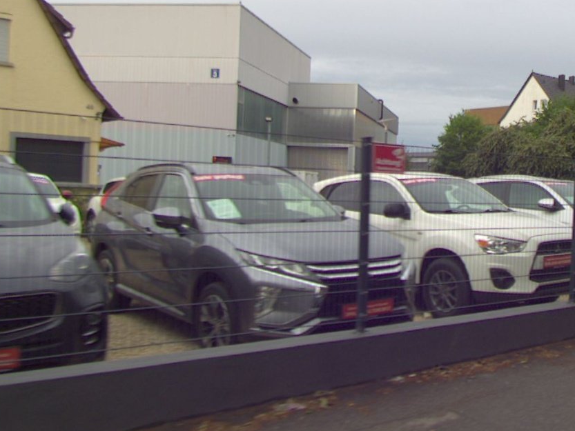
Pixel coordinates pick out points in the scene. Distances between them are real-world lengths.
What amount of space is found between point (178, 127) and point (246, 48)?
21.1ft

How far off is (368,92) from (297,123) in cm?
730

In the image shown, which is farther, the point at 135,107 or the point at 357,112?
the point at 357,112

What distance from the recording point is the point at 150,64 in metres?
44.8

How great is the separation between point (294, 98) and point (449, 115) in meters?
22.5

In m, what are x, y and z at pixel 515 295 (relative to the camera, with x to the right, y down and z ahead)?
(2.29, 0.78, 6.68)

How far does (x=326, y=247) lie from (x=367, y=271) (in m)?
0.71

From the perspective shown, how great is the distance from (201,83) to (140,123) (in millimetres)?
4702

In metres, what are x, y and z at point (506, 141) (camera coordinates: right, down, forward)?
(19.05, -6.19, 57.62)

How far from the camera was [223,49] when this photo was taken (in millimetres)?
43367

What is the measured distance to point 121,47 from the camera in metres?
45.3

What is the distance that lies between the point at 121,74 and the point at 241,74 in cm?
770

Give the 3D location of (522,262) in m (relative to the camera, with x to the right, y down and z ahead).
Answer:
(2.39, 0.46, 6.74)

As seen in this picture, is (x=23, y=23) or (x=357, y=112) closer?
(x=23, y=23)

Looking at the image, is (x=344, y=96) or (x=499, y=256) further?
(x=344, y=96)

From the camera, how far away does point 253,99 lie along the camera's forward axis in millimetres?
46315

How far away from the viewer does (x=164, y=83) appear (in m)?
44.6

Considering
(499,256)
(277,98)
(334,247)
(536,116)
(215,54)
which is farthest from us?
(536,116)

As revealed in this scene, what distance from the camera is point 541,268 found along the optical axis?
262 inches

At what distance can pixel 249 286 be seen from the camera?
5339mm

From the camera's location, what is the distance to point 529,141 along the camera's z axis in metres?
48.7

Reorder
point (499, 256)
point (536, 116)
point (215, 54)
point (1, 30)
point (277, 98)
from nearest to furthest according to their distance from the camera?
point (499, 256) → point (1, 30) → point (215, 54) → point (277, 98) → point (536, 116)

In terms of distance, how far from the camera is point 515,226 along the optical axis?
22.6 ft
